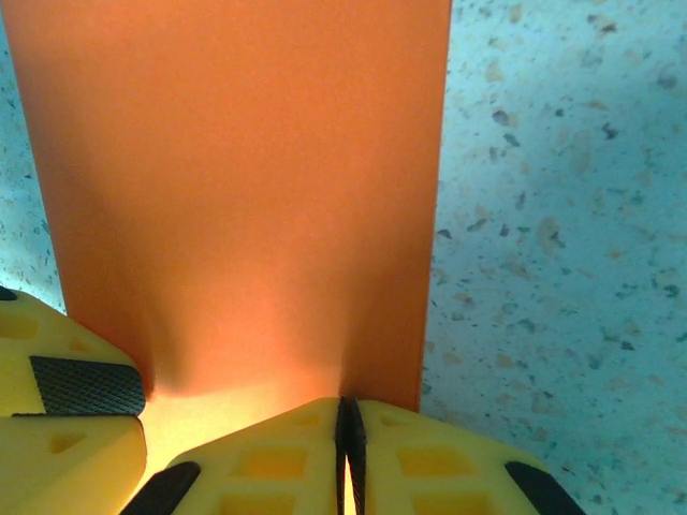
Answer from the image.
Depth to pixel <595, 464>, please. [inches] 2.8 in
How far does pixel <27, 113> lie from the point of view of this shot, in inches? 4.6 in
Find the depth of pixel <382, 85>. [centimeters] 7.1 cm
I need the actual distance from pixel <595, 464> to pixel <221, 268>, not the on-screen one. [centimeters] 8.3 cm
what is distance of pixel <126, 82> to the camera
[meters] 0.096 m
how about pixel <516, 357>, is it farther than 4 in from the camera no
